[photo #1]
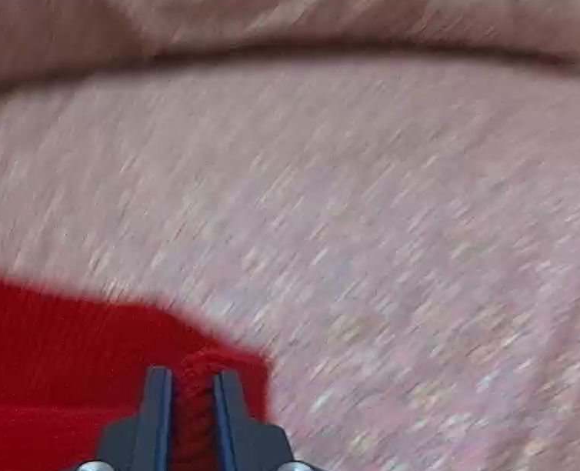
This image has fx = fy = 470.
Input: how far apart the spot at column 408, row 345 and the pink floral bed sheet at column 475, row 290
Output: approx. 1.9 inches
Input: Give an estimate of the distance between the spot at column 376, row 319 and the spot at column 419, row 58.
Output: approx. 10.4 inches
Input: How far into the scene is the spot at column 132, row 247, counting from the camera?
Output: approx. 8.3 inches
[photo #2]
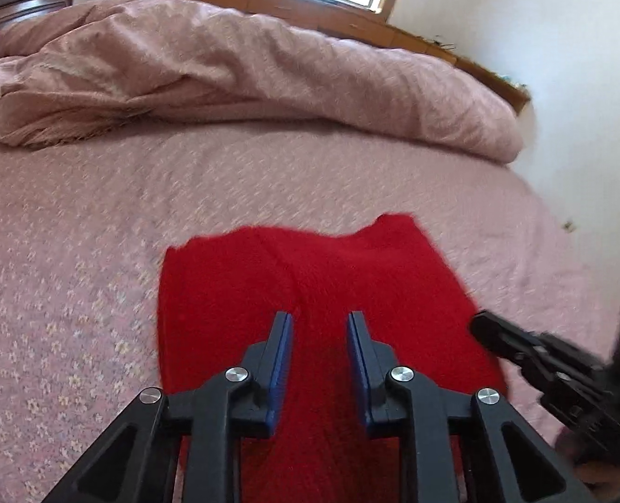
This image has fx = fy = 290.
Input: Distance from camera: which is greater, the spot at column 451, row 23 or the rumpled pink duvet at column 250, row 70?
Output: the spot at column 451, row 23
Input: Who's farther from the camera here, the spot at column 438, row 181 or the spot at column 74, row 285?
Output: the spot at column 438, row 181
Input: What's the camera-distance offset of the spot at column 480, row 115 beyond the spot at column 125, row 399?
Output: approx. 16.4 inches
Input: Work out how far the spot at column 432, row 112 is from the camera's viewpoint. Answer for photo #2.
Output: approx. 19.6 inches
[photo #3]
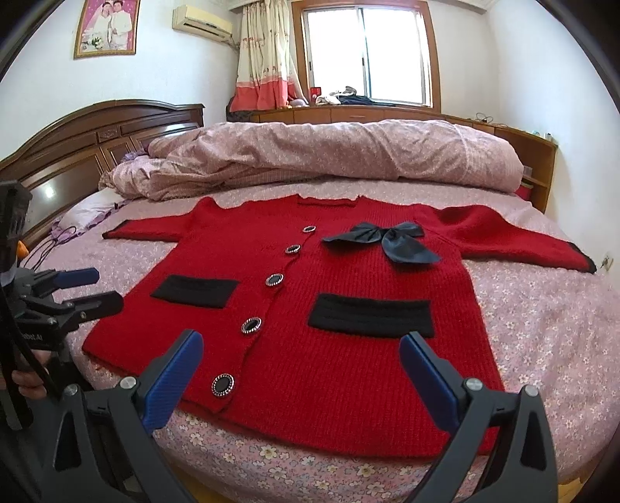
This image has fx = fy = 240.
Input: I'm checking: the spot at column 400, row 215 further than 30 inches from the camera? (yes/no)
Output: no
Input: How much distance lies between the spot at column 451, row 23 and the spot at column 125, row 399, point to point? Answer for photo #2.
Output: approx. 125.4 inches
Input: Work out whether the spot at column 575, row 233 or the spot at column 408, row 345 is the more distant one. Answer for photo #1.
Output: the spot at column 575, row 233
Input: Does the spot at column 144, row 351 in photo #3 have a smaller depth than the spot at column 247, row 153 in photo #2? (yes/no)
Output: yes
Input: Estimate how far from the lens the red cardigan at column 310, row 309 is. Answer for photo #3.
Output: approx. 9.1 inches
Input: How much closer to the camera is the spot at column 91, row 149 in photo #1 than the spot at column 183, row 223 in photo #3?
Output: 8.7 inches
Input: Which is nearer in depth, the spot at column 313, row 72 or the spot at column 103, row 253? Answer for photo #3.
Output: the spot at column 103, row 253
